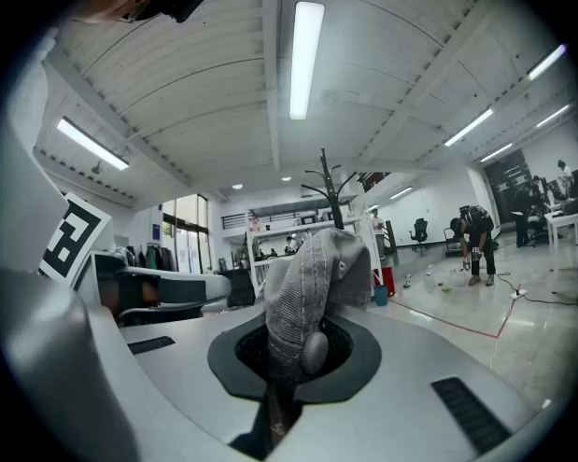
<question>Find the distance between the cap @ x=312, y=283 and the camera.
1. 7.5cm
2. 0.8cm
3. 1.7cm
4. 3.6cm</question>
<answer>1.</answer>
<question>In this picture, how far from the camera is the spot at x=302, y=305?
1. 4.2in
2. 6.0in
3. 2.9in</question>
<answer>3.</answer>
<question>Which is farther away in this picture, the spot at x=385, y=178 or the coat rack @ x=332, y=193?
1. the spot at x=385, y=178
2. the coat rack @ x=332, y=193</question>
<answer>1.</answer>
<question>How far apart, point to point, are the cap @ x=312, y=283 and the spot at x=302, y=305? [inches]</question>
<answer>0.5in</answer>
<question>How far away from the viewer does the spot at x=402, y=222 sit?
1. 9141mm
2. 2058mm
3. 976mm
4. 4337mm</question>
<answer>4.</answer>
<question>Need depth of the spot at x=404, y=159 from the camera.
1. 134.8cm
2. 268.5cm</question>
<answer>2.</answer>
